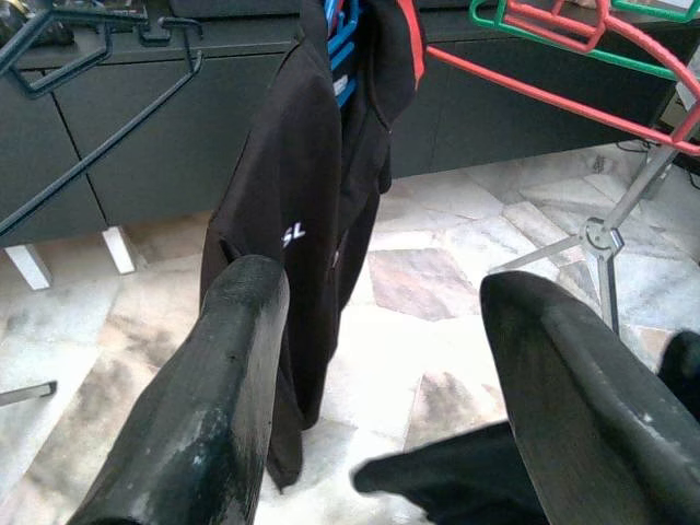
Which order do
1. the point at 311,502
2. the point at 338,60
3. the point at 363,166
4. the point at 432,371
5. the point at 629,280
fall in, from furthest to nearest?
the point at 629,280 > the point at 432,371 > the point at 311,502 > the point at 363,166 > the point at 338,60

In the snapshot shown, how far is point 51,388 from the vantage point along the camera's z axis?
0.849 metres

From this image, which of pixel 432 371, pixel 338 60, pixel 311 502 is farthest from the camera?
pixel 432 371

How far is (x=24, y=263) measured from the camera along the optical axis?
0.968m

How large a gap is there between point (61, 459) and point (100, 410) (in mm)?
94

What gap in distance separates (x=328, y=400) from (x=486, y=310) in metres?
0.814

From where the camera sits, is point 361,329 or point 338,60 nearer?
point 338,60

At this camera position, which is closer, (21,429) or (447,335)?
(21,429)

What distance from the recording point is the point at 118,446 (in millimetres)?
76

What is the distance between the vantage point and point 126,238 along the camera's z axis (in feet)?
3.508

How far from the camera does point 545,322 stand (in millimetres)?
74

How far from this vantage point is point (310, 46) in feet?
0.823

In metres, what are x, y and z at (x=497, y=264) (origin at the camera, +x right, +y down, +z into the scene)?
(0.372, 0.005, 1.190)

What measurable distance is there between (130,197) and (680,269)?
138.3 cm

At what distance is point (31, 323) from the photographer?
94.7 centimetres

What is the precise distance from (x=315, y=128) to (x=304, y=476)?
26.65 inches

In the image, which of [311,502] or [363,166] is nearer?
[363,166]

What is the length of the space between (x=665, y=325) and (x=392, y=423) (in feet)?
2.403

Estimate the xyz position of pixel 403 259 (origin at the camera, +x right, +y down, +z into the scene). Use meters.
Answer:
(0.122, -0.007, 1.172)

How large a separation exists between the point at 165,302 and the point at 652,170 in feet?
3.257

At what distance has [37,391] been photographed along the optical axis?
2.701 ft

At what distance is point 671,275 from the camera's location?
121.6cm

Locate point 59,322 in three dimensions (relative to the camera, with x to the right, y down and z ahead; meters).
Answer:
(-0.634, 0.128, 0.954)
